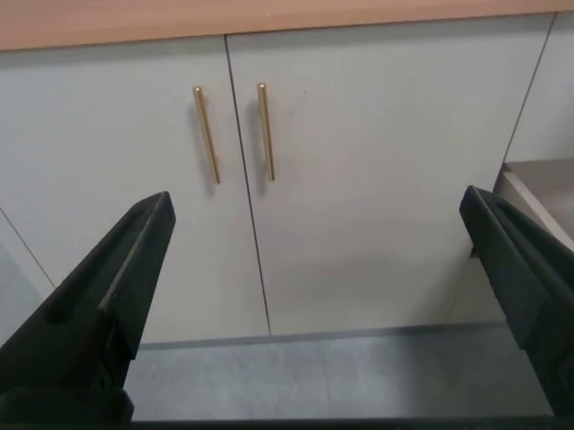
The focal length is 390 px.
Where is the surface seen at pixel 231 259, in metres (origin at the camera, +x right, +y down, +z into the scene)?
(-0.099, 0.080, 0.695)

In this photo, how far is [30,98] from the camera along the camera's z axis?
1.583 feet

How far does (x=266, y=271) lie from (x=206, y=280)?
11.3cm

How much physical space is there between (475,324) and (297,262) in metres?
0.562

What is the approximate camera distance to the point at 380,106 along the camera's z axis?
521 mm

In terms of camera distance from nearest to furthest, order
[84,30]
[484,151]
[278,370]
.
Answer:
[84,30] < [484,151] < [278,370]

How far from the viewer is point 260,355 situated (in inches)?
36.89

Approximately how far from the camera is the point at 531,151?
585 mm

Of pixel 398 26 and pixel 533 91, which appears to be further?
pixel 533 91

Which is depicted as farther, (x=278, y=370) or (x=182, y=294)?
(x=278, y=370)

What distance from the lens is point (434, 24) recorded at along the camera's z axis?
45.3cm

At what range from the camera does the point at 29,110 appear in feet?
1.613

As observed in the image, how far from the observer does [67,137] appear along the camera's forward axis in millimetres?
521

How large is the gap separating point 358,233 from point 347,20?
34.9cm

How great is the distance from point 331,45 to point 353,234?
0.322m

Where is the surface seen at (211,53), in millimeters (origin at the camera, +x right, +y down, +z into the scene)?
(-89, -190, 459)

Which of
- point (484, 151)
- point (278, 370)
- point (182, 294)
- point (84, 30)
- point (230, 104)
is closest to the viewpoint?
point (84, 30)

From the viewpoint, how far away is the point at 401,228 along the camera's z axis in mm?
675

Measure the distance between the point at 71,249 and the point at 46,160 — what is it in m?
0.178

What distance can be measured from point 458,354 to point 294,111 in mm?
736

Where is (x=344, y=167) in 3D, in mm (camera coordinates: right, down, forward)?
(86, -71, 583)

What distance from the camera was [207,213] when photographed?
62.1cm

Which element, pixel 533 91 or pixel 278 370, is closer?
pixel 533 91
